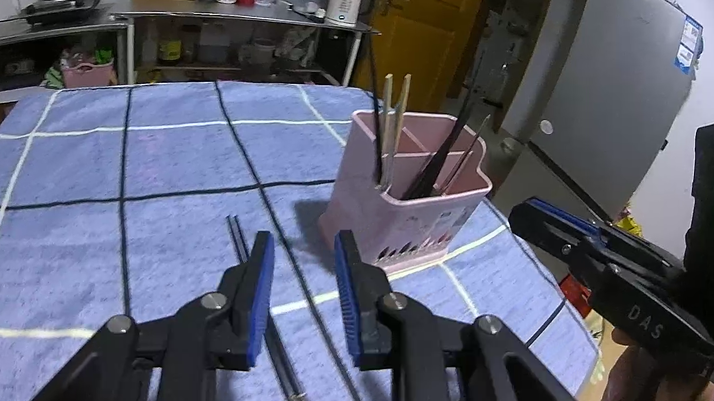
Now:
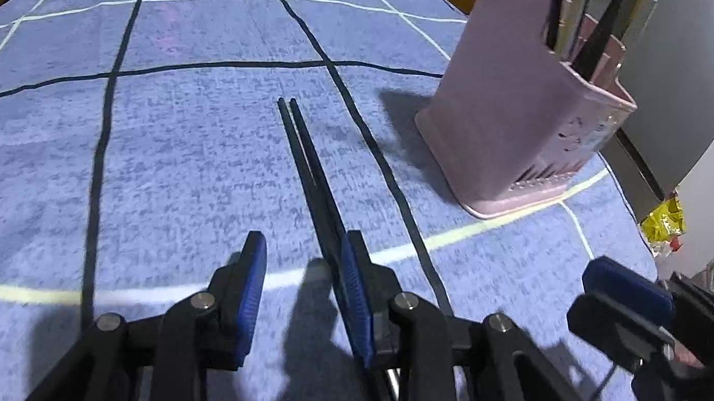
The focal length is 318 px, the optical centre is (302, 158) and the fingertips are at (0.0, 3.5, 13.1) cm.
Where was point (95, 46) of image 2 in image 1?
[102, 173]
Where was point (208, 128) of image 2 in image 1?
[185, 238]
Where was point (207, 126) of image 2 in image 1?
[185, 236]
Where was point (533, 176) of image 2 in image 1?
[395, 253]
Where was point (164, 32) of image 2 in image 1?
[148, 163]
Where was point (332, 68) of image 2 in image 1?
[262, 190]
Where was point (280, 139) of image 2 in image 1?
[228, 242]
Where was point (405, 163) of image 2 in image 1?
[306, 252]
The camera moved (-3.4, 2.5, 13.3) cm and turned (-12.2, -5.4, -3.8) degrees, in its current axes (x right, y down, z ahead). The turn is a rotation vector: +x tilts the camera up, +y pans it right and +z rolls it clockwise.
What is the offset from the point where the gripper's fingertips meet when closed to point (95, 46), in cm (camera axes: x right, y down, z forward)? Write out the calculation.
In image 1: (102, 173)
Lens distortion: too large to triangulate
Depth by eye ≈ 21.6 cm
Right of the camera ≈ -17.6 cm
Down from the camera ≈ -9.5 cm
Offset = (right, down, depth) − fingertips = (-17.6, -9.5, 21.6) − (0.0, 3.5, 13.1) = (-17.6, -13.0, 8.5) cm
Between the fingers? no
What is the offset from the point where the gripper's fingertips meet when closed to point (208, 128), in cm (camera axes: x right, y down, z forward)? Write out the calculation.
In image 1: (185, 238)
Lens distortion: too large to triangulate
Depth by eye ≈ 18.1 cm
Right of the camera ≈ -5.5 cm
Down from the camera ≈ -1.8 cm
Offset = (right, down, depth) − fingertips = (-5.5, -1.8, 18.1) − (0.0, 3.5, 13.1) = (-5.5, -5.3, 5.0) cm
Between the fingers? no
